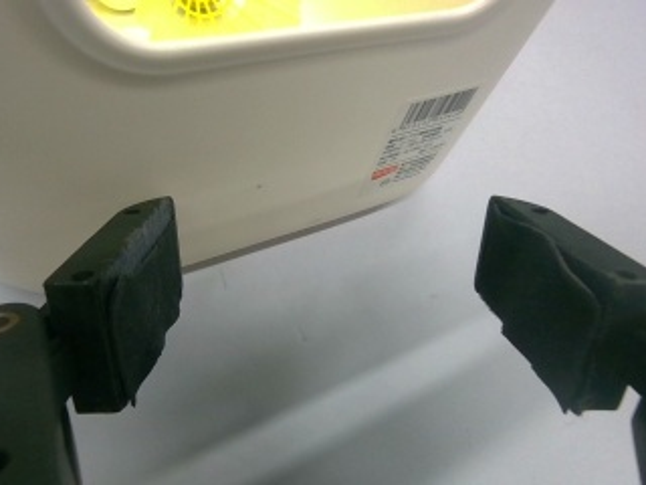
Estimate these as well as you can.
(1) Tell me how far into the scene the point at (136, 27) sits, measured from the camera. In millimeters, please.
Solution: Approx. 200 mm.
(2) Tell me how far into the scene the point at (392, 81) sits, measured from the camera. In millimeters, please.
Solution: Approx. 99 mm.
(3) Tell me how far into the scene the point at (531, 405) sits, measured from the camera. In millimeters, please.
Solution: Approx. 144 mm.
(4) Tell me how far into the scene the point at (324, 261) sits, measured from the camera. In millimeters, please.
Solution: Approx. 156 mm.
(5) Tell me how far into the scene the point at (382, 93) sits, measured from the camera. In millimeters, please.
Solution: Approx. 101 mm.
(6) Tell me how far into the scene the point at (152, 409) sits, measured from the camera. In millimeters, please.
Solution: Approx. 116 mm.
